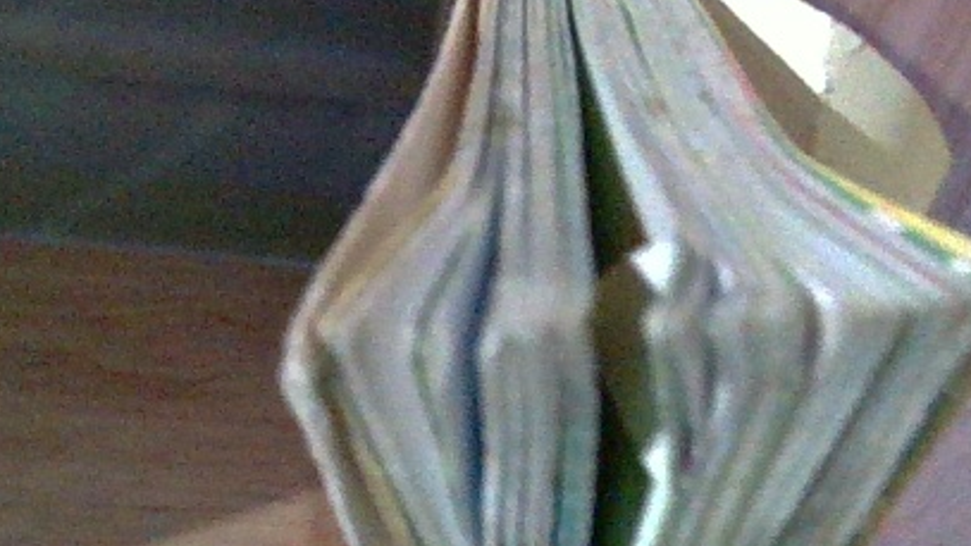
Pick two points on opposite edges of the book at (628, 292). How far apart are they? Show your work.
Real size ≈ 3.9 cm
Endpoints: (358, 210), (961, 394)
Size in the image = √((961 - 358)² + (394 - 210)²) = 630 px
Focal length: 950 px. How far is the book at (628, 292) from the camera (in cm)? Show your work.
Distance = focal length × real size / size in the image = 950 × 3.9 / 630 = 5.9 cm
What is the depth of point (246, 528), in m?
0.361
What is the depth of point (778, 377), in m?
0.055
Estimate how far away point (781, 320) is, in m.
0.054
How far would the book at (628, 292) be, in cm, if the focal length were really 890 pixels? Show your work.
Distance = focal length × real size / size in the image = 890 × 3.9 / 630 = 5.5 cm
